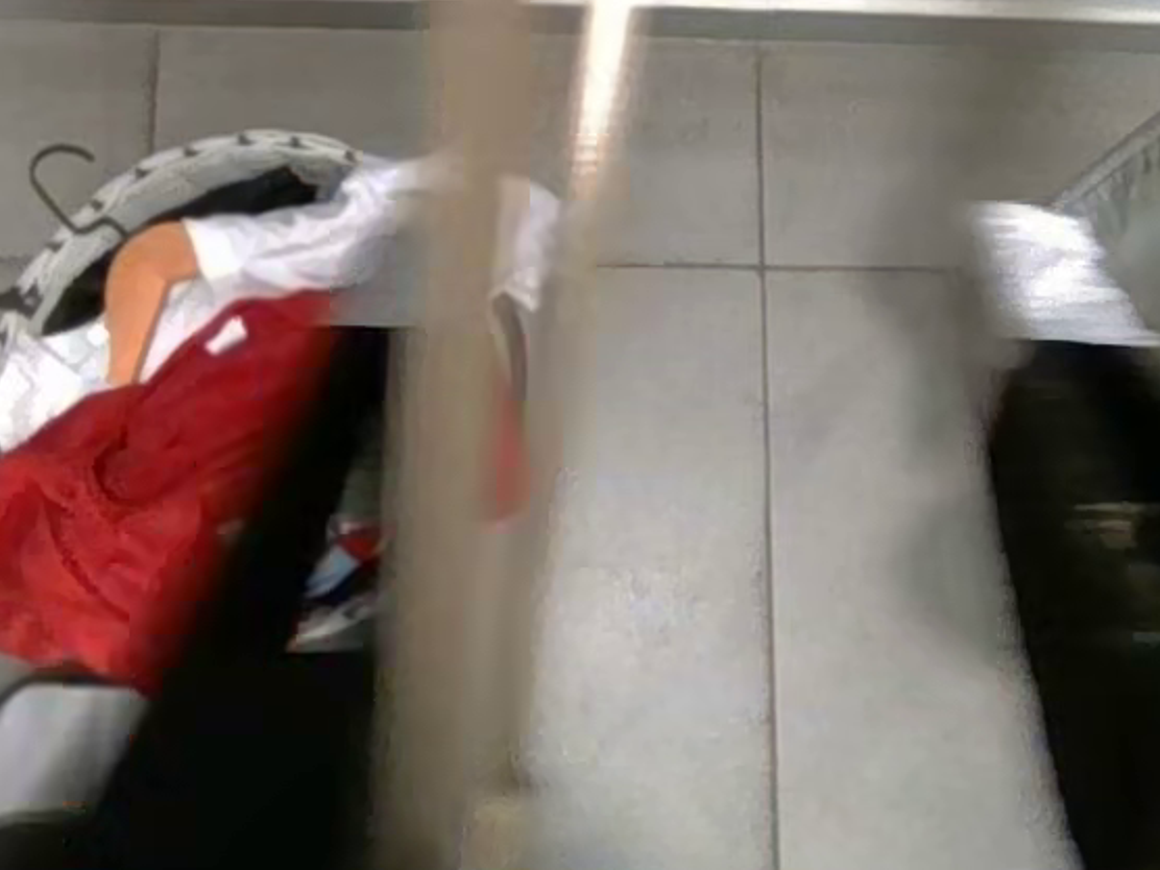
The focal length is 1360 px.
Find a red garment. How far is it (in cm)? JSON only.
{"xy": [119, 495], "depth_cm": 89.4}
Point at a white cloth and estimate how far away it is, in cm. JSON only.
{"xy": [313, 245], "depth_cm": 95.0}
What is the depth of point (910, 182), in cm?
131.7
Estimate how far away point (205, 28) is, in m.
1.312
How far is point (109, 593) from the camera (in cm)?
88.7
